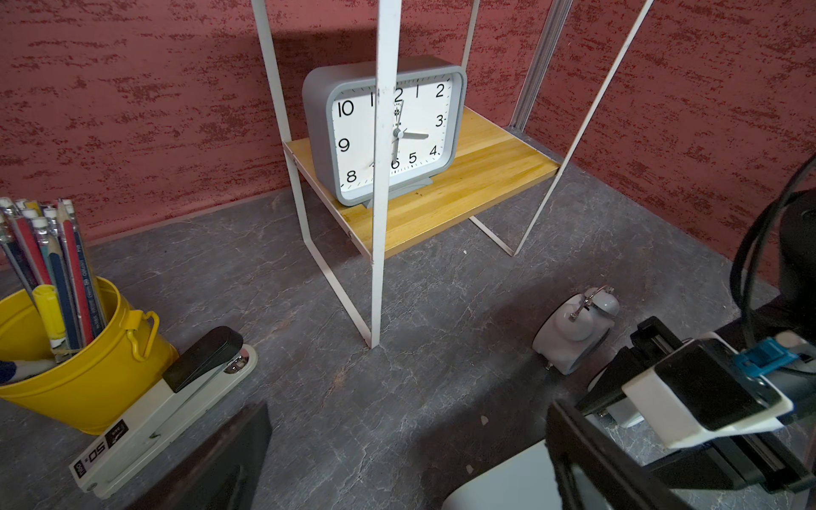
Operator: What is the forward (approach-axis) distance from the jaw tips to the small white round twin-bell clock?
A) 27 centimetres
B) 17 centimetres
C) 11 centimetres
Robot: B
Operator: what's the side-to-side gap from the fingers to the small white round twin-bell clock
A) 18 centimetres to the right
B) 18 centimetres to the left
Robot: A
